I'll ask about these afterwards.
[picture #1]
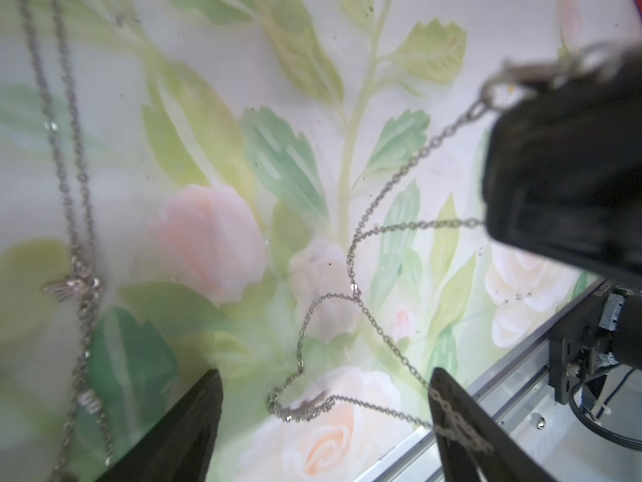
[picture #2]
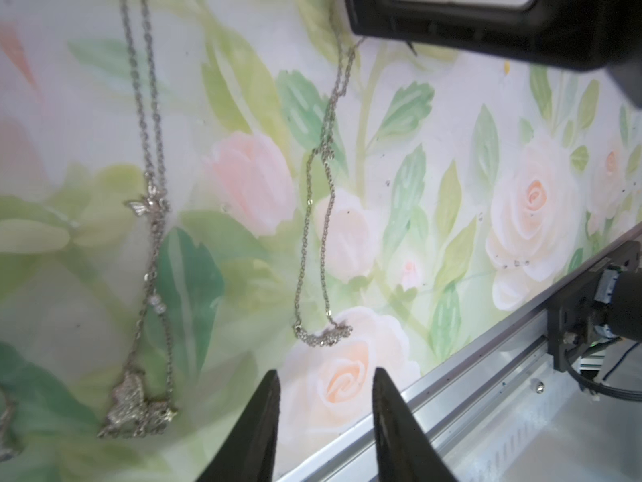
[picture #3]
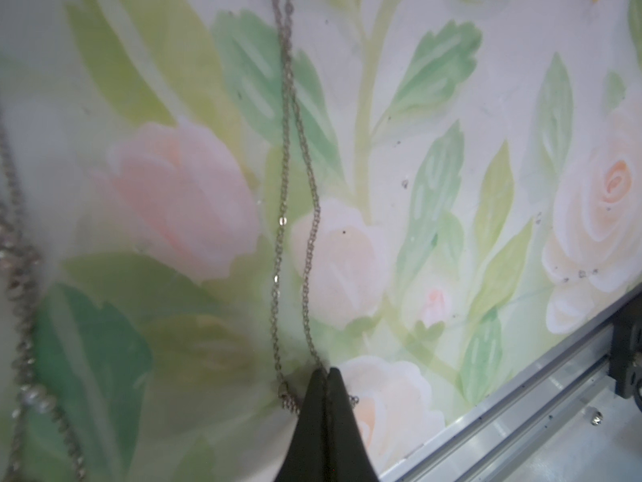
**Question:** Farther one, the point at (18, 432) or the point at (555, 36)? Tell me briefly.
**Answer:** The point at (555, 36), I'd say.

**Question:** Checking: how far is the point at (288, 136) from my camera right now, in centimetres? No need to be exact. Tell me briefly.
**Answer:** 8 centimetres.

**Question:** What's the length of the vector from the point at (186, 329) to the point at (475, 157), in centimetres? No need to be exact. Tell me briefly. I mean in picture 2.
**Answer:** Looks like 19 centimetres.

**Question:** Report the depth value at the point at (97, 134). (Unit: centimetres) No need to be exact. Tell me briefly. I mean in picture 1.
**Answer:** Somewhere near 8 centimetres.

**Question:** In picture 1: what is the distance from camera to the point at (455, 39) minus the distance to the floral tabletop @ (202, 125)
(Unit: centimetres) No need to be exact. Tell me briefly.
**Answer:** by 5 centimetres

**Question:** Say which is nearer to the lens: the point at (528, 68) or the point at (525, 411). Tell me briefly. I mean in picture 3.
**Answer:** The point at (528, 68) is nearer.

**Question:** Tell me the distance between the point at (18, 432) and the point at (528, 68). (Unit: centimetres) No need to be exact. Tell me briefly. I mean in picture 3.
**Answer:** Roughly 20 centimetres in a straight line.

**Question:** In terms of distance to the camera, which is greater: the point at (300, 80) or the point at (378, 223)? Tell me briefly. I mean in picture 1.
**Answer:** The point at (378, 223) is further.

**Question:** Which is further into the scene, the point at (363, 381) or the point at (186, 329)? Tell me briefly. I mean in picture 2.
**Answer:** The point at (363, 381) is the more distant one.

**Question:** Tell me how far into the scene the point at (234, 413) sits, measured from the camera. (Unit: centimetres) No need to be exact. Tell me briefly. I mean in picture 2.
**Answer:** Roughly 12 centimetres from the viewpoint.

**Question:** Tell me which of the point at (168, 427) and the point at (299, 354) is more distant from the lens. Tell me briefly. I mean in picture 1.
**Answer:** The point at (299, 354) is more distant.

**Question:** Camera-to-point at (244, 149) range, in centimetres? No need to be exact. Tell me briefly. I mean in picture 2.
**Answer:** Its depth is about 11 centimetres.

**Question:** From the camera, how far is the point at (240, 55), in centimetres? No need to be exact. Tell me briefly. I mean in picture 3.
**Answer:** Its depth is about 7 centimetres.

